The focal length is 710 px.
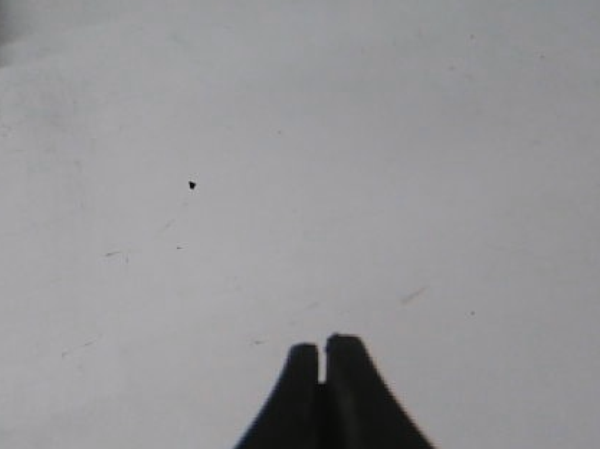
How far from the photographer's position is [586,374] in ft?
1.120

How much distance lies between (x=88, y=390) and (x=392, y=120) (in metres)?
0.223

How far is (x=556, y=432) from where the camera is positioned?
33.0cm

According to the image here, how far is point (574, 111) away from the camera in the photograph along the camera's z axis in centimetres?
41.5

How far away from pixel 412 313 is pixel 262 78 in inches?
6.91

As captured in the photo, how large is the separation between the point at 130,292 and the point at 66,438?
0.247 ft

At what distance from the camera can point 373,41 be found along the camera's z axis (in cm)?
44.8

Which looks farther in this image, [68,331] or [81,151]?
[81,151]

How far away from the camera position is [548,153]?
0.402 meters

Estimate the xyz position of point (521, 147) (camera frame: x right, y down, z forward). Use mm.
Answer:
(128, -45, 406)

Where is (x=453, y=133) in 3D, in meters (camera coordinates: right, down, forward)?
(0.091, -0.054, 0.413)

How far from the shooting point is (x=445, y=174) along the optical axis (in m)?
0.400

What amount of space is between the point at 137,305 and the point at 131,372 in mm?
35

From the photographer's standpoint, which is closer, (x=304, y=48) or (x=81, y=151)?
(x=81, y=151)

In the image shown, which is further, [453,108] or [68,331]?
[453,108]

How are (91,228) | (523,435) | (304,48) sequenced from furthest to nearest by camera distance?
1. (304,48)
2. (91,228)
3. (523,435)

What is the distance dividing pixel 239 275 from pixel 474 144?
0.509ft

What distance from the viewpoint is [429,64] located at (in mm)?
438

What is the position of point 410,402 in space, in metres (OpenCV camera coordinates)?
(0.053, 0.085, 0.340)

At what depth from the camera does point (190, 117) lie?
1.398 ft

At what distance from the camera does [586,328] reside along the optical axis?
1.156ft

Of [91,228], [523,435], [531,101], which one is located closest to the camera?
[523,435]

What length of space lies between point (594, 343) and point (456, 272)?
0.074 meters
